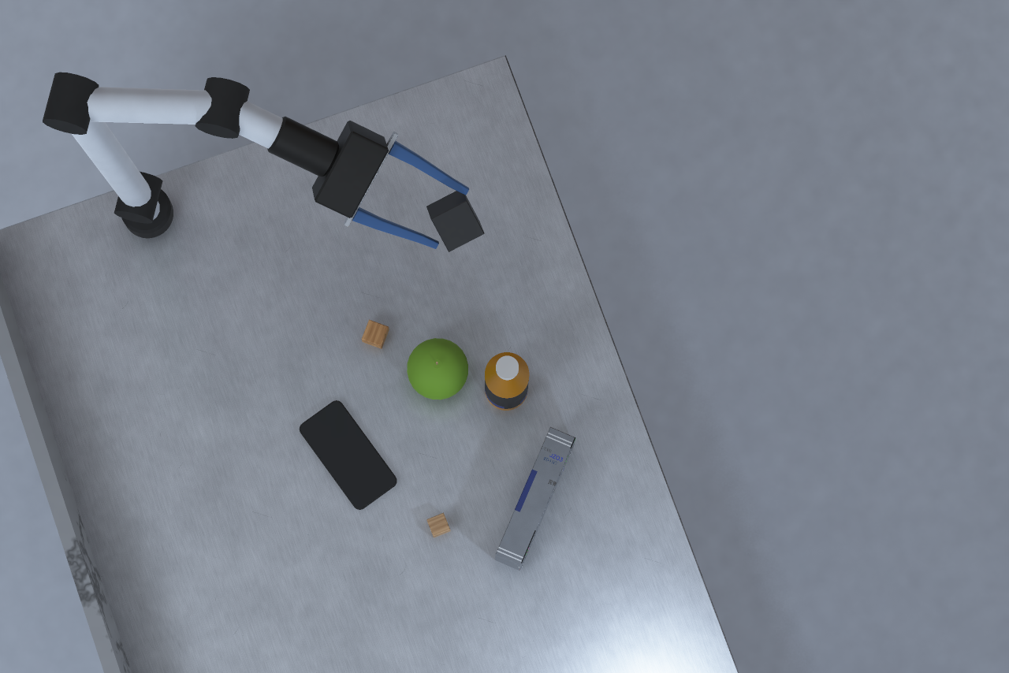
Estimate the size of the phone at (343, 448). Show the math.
Actual size ≈ 14.4 cm
Edge pixels: (317, 412), (378, 497)
Size in the image = sqrt((378 - 317)^2 + (497 - 412)^2) = 105 px
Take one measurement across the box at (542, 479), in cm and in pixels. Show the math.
Actual size ≈ 19.1 cm
Edge pixels: (507, 564), (563, 432)
Size in the image = sqrt((563 - 507)^2 + (564 - 432)^2) = 143 px
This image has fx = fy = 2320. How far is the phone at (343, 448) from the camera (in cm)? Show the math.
Depth = focal length * actual size / size in the image = 2320 * 14.4 / 105 = 318.2 cm
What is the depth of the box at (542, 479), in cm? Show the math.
Depth = focal length * actual size / size in the image = 2320 * 19.1 / 143 = 309.9 cm
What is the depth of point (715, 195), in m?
4.075
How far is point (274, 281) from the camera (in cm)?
321.1
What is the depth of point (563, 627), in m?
3.123
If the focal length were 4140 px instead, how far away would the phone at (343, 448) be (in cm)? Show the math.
Depth = focal length * actual size / size in the image = 4140 * 14.4 / 105 = 567.8 cm
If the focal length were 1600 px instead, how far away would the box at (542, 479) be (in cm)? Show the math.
Depth = focal length * actual size / size in the image = 1600 * 19.1 / 143 = 213.7 cm
